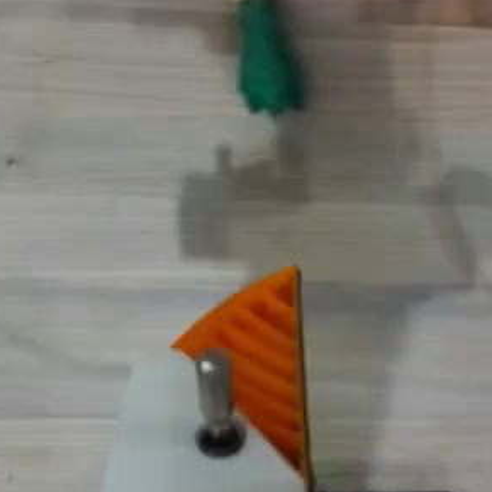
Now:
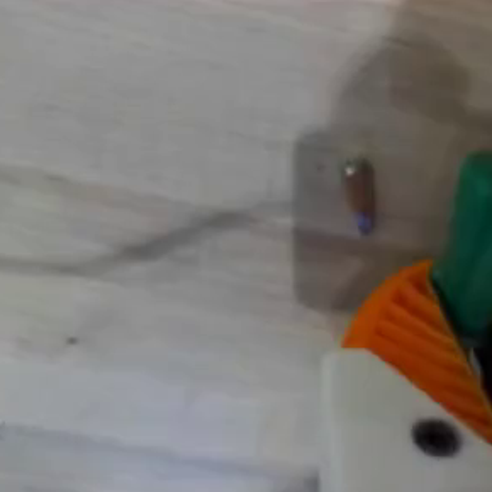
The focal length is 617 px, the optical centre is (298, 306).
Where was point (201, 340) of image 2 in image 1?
[111, 138]
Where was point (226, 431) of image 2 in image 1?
[146, 229]
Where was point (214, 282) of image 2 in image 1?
[112, 83]
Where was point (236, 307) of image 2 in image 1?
[130, 103]
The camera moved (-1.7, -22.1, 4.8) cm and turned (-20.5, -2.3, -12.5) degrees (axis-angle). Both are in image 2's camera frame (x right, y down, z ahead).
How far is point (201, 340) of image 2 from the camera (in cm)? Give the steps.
Match in image 1: (111, 138)
Lens distortion: small
With the camera's turn undone = (111, 138) rotated by (20.5, 2.3, 12.5) degrees = (179, -177)
Disparity in y = -177 − 340 = -517 px
Pixels from centre = -177 − 306 = -483 px
Depth = (focal length × move down − pixels from centre × move ahead) ÷ disparity = (617 × (-22.1) − (-483) × 4.8) ÷ (-517) = (-13635.7 − (-2318.4)) ÷ (-517) = -11317.3 ÷ (-517) = 21.9 cm
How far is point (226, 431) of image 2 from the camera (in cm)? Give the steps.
Match in image 1: (146, 229)
Lens distortion: small
With the camera's turn undone = (146, 229) rotated by (20.5, 2.3, 12.5) degrees = (203, -47)
Disparity in y = -47 − 431 = -478 px
Pixels from centre = -47 − 306 = -353 px
Depth = (focal length × move down − pixels from centre × move ahead) ÷ disparity = (617 × (-22.1) − (-353) × 4.8) ÷ (-478) = (-13635.7 − (-1694.4)) ÷ (-478) = -11941.3 ÷ (-478) = 25.0 cm
